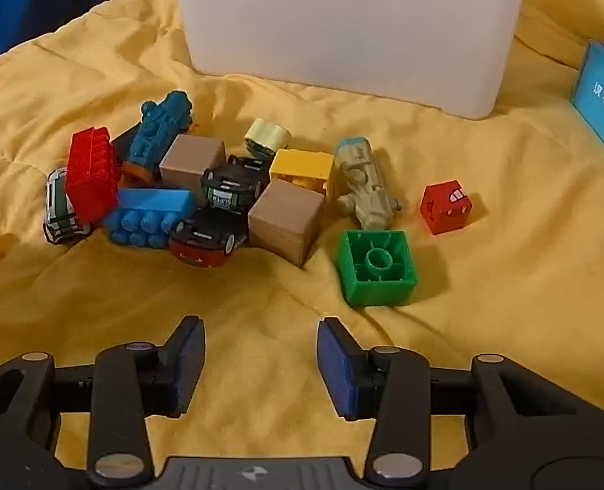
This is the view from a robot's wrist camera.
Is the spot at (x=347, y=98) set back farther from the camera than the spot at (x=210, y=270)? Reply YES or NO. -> YES
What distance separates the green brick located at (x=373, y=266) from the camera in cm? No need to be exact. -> 22cm
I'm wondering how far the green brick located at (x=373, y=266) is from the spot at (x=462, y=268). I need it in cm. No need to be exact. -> 6cm
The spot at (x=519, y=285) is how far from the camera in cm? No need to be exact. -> 23cm
